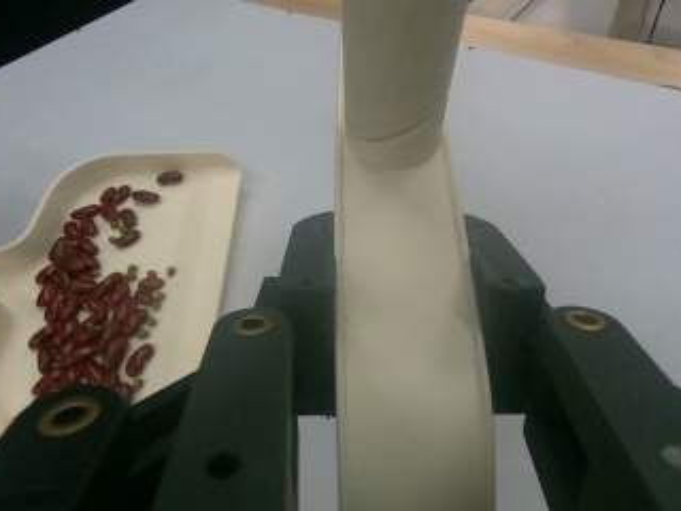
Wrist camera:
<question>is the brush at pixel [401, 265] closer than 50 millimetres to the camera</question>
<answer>No</answer>
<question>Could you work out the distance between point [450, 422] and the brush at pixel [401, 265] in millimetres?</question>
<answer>~29 millimetres</answer>
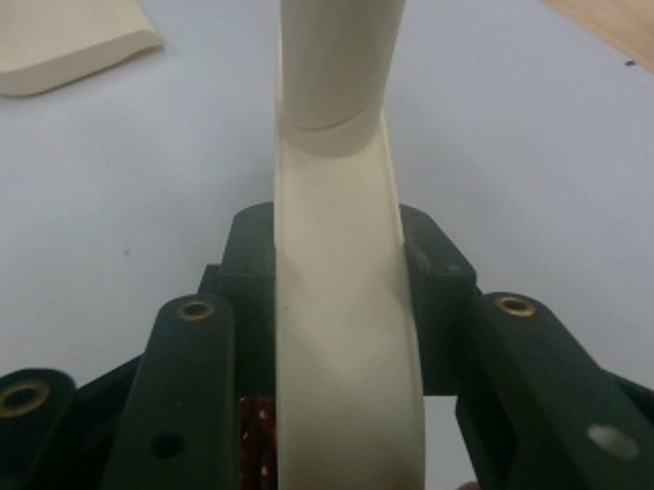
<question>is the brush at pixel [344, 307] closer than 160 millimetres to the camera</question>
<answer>Yes</answer>
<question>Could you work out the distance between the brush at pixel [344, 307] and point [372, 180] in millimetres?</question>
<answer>~30 millimetres</answer>
